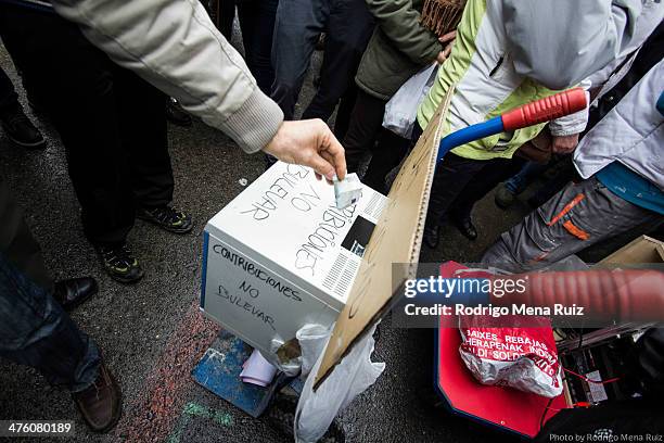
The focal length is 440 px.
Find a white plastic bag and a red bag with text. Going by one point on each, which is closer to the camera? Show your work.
White plastic bag: at (408, 102), depth ≈ 131.0 cm
Red bag with text: at (512, 354), depth ≈ 103.9 cm
Compare the depths: 103.9 < 131.0
Answer: red bag with text
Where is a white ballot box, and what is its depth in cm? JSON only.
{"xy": [283, 255], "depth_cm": 75.6}
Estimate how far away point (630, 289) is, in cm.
68.6
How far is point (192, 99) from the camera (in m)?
0.649
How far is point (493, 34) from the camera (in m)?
0.946
